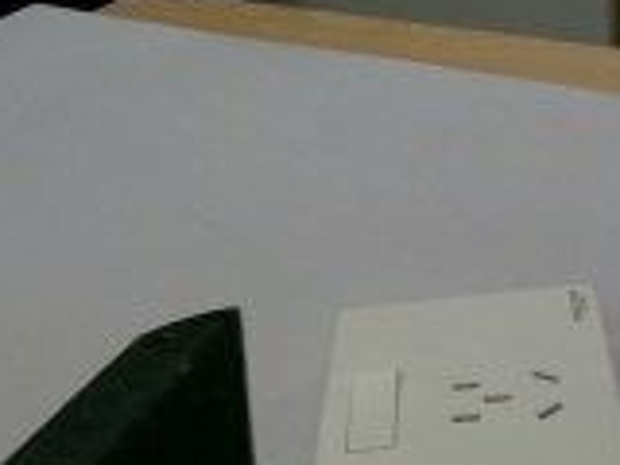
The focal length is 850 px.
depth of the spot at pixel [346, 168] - 41 cm
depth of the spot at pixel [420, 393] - 24 cm
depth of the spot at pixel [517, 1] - 156 cm
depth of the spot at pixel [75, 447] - 8 cm
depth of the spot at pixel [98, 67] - 59 cm
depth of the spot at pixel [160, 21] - 69 cm
